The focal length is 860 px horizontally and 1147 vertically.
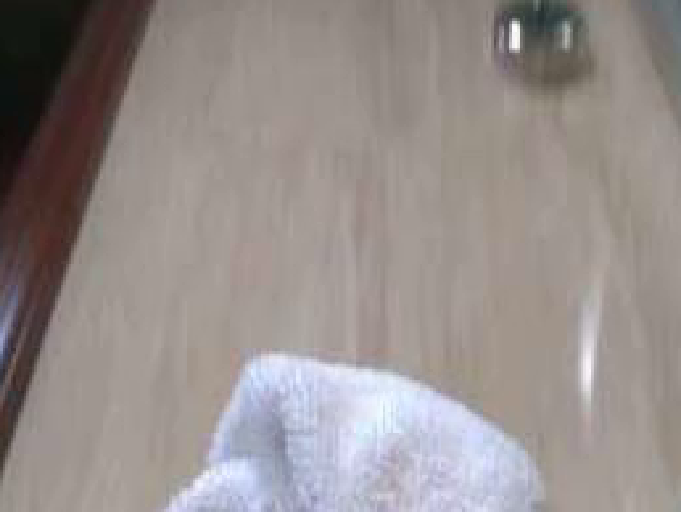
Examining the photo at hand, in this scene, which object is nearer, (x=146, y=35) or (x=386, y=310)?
(x=386, y=310)

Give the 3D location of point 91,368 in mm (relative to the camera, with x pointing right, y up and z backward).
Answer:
(-176, -60, -608)

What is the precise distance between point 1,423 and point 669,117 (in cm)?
57.4

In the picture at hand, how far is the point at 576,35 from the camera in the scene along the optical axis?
2.744 ft

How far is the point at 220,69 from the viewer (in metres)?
0.868

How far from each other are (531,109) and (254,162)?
254 millimetres

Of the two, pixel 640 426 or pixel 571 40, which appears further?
pixel 571 40

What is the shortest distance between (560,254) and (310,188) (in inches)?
8.46

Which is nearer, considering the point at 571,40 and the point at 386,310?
the point at 386,310

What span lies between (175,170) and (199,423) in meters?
0.254

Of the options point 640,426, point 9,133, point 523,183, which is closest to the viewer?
point 640,426

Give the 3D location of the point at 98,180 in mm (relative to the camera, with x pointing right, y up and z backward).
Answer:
(-209, 49, -750)

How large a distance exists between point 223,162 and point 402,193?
0.166 meters

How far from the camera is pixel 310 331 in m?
0.616

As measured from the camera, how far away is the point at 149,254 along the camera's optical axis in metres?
0.682

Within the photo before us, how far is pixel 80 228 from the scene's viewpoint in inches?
27.70

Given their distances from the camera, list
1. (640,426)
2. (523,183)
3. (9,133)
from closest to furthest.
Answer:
(640,426) → (523,183) → (9,133)

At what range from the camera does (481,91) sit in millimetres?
812

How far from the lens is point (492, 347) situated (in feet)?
1.954

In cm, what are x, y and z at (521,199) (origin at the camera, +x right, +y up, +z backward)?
(14.8, 3.5, -69.7)

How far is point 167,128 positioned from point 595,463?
0.460 metres

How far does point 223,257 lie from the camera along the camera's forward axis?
0.683 metres

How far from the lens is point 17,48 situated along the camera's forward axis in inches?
40.55
